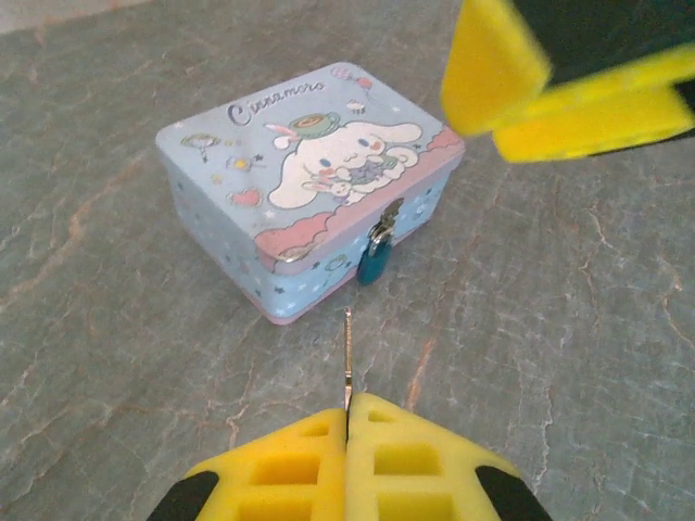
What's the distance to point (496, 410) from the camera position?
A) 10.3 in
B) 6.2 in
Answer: A)
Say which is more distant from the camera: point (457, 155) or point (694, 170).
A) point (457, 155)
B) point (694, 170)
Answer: B)
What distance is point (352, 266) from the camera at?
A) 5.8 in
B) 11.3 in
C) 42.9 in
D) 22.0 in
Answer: B)
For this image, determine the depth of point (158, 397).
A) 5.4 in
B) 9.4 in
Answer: B)
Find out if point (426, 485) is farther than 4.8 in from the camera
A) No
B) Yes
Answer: A)
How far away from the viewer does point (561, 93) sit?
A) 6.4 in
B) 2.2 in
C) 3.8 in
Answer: C)
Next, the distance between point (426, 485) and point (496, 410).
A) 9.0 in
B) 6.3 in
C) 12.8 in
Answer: A)
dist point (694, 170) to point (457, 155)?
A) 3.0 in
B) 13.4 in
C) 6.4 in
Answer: B)
